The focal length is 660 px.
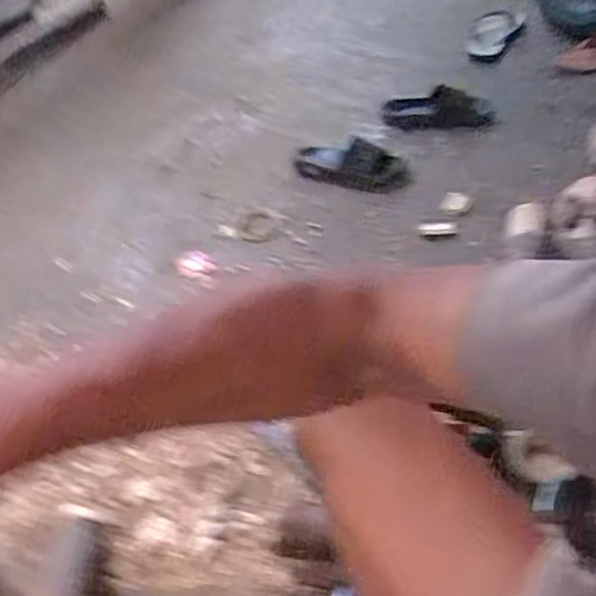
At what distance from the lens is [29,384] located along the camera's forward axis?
118.6cm

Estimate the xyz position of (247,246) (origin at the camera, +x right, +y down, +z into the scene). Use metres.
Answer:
(-0.100, -0.103, 1.320)

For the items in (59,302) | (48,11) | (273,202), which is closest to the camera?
(59,302)

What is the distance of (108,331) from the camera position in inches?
48.91

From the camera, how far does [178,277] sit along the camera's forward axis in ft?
4.200

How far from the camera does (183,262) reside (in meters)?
1.286

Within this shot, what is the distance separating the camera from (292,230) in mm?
1299

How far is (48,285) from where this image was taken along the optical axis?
4.202ft

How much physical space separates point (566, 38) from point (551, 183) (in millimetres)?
437

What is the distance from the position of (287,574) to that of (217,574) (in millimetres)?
93

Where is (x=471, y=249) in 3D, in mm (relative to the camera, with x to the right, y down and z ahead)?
(333, -92, 1269)

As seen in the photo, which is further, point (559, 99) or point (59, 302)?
point (559, 99)

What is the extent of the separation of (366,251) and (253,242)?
23.1 cm

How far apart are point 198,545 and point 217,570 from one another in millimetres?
45

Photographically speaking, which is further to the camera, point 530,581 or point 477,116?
point 477,116

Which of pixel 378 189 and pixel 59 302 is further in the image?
pixel 378 189

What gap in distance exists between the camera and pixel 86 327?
1.237 metres

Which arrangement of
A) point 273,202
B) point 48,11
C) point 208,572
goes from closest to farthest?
point 208,572 → point 273,202 → point 48,11

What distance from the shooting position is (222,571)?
863 millimetres

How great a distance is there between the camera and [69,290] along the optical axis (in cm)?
128.1

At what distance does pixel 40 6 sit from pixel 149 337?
1.602m

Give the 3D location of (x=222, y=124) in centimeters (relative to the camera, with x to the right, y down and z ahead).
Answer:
(-18.2, -42.0, 160.6)

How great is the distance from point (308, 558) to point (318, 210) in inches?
30.69
